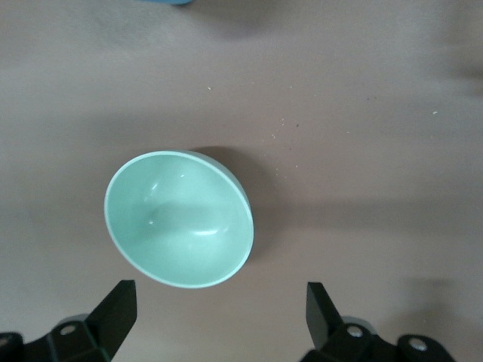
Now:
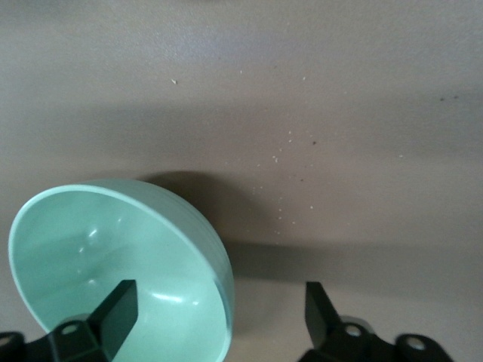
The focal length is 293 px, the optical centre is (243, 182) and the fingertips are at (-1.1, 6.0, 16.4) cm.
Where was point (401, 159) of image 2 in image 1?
[348, 134]
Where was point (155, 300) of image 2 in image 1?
[195, 233]
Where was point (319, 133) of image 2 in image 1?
[300, 119]
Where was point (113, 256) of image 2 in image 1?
[166, 203]
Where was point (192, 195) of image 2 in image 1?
[222, 160]
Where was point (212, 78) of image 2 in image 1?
[234, 86]
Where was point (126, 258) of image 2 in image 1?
[175, 204]
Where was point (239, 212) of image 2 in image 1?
[251, 171]
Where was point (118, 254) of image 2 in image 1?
[170, 201]
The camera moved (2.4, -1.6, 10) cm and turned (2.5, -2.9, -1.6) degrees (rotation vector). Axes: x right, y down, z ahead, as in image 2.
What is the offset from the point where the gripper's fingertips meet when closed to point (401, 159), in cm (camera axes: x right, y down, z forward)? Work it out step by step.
Match in image 1: (348, 134)
Lens distortion: small
With the camera's turn undone = (348, 134) rotated by (-2.5, 2.9, 1.6) degrees = (366, 149)
Shift in x = 366 - 401 = -35 px
Pixels from centre = 366 - 243 = 123 px
Depth = (focal length · move right - pixels from centre · move ahead) / shift = (293 · 2.4 - 123 · 10) / (-35) = (703.2 - 1230) / (-35) = -526.8 / (-35) = 15.1 cm
Right of the camera = (x - centre x) · depth / focal length = (401 - 243) · 15.1 / 293 = 8.1 cm
Down from the camera = (y - centre y) · depth / focal length = (159 - 182) · 15.1 / 293 = -1.2 cm
From the fingertips = (right, down, depth) - fingertips = (8.1, -1.2, 15.1) - (-1.1, 6.0, 16.4) = (9.2, -7.2, -1.3) cm
Between the fingers? no
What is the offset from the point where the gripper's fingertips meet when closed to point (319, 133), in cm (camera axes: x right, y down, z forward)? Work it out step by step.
Match in image 1: (300, 119)
Lens distortion: small
With the camera's turn undone = (300, 119) rotated by (-2.5, 2.9, 1.6) degrees = (317, 133)
Shift in x = 317 - 319 = -2 px, too small to triangulate
Depth by eye ≈ 15.5 cm
Right of the camera = (x - centre x) · depth / focal length = (319 - 243) · 15.5 / 293 = 4.0 cm
Down from the camera = (y - centre y) · depth / focal length = (133 - 182) · 15.5 / 293 = -2.6 cm
From the fingertips = (right, down, depth) - fingertips = (4.0, -2.6, 15.5) - (-1.1, 6.0, 16.4) = (5.1, -8.6, -0.9) cm
Between the fingers? no
